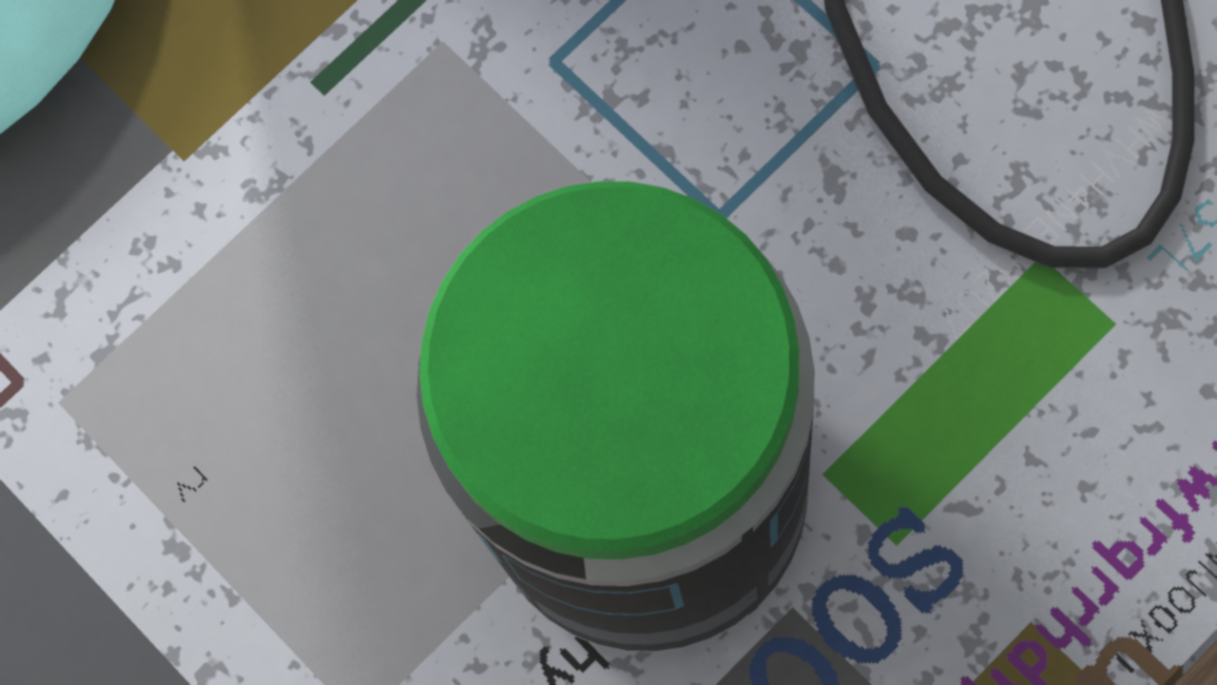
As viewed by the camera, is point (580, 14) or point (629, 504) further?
point (580, 14)

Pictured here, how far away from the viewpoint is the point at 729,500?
0.456m

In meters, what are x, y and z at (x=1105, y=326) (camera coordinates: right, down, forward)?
(0.130, -0.004, 0.608)

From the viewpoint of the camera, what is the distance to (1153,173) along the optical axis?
61.8 centimetres

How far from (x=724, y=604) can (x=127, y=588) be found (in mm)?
166

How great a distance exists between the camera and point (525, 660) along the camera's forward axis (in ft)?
1.960

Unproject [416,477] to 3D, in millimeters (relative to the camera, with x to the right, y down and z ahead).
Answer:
(-51, 35, 611)

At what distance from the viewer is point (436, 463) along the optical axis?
1.575 feet

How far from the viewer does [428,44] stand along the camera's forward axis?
2.105 feet

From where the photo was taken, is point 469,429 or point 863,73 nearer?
point 469,429

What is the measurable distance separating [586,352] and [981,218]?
0.602 feet

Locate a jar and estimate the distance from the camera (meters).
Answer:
(623, 411), 0.461 meters

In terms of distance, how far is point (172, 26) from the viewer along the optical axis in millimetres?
648

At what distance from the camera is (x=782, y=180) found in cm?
62.5

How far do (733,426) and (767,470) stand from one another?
12 mm

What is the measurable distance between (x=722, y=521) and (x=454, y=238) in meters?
0.186

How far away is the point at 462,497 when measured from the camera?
47.7cm
